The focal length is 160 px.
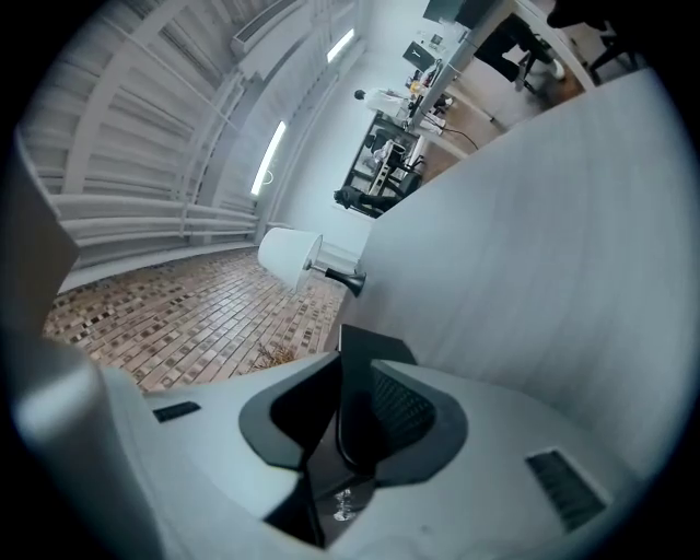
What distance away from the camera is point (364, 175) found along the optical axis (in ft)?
10.96

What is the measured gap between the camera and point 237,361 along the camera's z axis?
26.91 inches

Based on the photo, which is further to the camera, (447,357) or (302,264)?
(302,264)

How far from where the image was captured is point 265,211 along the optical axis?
2830mm

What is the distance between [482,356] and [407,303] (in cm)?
13.9

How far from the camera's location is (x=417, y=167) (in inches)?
104.88

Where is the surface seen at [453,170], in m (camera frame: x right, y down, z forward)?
(0.160, -0.169, 0.207)

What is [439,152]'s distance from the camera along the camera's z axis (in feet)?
6.75

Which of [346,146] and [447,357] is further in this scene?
[346,146]

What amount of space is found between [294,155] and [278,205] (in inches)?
40.30

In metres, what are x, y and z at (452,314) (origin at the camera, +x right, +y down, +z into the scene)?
(0.094, 0.035, 0.138)

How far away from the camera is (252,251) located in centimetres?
246.7

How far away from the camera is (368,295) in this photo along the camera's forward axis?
0.45m

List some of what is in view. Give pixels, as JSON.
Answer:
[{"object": "thin dark tray wall", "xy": [353, 376]}]

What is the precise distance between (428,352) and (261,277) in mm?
1926

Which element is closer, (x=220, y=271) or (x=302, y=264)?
(x=302, y=264)

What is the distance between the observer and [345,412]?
0.09 m

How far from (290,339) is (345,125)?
4095mm
